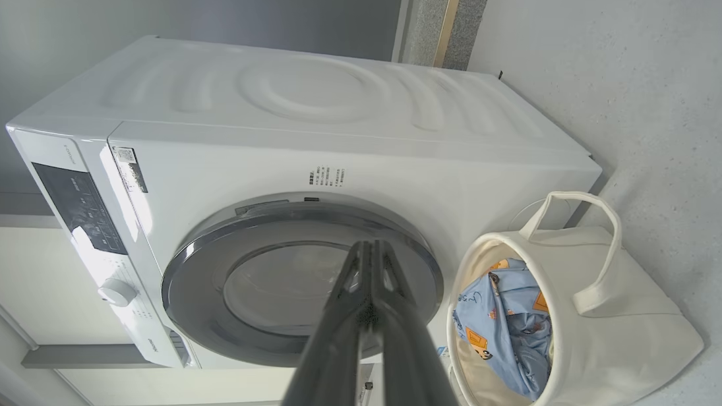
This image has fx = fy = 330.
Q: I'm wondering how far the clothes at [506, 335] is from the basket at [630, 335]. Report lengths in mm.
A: That's roughly 143 mm.
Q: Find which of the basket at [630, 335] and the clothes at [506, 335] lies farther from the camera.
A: The more distant is the clothes.
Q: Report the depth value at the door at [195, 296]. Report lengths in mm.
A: Approximately 542 mm.
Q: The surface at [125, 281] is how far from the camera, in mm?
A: Somewhere near 561 mm.
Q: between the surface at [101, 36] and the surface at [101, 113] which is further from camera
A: The farther one is the surface at [101, 36].
